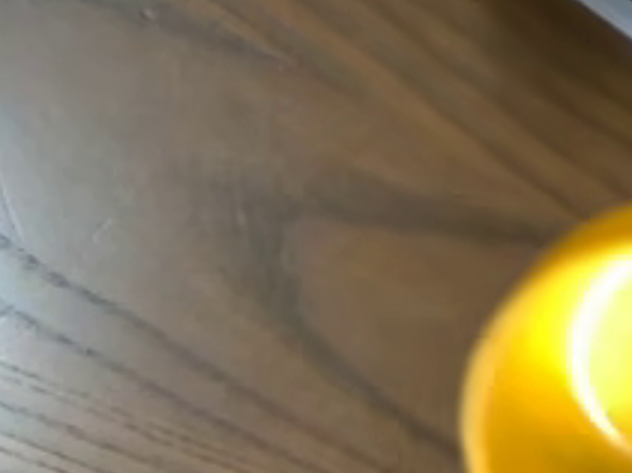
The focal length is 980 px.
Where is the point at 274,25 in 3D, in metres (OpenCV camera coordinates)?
(-0.010, -0.048, 0.216)

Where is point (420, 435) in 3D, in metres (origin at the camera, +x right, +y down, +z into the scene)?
(0.029, 0.055, 0.278)

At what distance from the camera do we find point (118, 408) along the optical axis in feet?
0.827

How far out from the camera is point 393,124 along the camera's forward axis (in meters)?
0.234

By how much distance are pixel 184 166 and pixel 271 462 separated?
91mm

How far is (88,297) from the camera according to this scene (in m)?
0.236

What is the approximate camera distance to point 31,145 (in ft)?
0.711

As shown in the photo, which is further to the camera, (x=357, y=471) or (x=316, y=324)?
(x=357, y=471)

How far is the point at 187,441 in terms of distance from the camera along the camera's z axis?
0.262 meters

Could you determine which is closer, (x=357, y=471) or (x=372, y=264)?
(x=372, y=264)

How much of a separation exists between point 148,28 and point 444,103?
0.240 feet

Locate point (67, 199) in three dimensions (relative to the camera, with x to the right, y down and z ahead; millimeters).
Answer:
(-57, -9, 224)

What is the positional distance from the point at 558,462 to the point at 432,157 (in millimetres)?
105

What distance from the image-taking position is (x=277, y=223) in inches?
9.40

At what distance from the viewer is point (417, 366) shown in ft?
0.876

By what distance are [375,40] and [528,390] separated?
10.4cm

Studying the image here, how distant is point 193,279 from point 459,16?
0.296ft

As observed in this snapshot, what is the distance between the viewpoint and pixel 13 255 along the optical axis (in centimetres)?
22.7

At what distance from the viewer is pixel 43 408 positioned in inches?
9.75

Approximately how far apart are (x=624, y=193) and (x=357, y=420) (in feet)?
0.309
